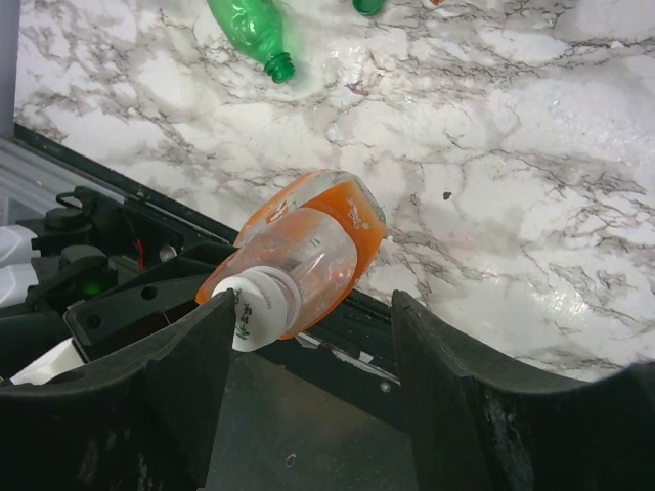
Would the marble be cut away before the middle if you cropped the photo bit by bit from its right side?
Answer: yes
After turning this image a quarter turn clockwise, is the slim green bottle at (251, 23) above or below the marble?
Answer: above
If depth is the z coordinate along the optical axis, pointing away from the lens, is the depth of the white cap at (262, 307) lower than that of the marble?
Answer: yes
